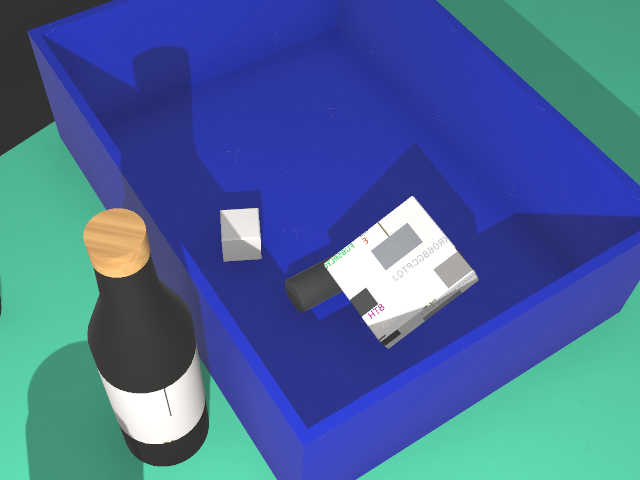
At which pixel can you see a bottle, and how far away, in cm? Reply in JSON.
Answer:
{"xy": [144, 344], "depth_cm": 45.7}

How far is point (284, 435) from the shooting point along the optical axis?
1.629 ft

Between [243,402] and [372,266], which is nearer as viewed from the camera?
[243,402]

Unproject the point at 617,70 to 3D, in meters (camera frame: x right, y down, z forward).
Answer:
(0.293, -0.167, 0.832)

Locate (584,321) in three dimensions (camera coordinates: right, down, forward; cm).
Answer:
(19.6, 6.0, 62.5)

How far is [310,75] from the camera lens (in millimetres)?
807

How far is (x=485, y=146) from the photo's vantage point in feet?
2.34

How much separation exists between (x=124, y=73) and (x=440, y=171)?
289 millimetres

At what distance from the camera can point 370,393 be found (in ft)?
1.60

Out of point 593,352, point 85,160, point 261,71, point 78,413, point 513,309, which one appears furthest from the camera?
point 261,71

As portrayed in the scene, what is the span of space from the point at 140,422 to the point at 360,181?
0.30m

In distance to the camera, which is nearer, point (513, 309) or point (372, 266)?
point (513, 309)

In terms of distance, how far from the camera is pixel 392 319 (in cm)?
59.1

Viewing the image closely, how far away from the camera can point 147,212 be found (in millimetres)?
558

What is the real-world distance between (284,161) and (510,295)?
0.743 ft

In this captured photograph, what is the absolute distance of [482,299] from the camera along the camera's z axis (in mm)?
666

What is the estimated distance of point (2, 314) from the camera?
0.65 m

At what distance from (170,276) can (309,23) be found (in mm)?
345
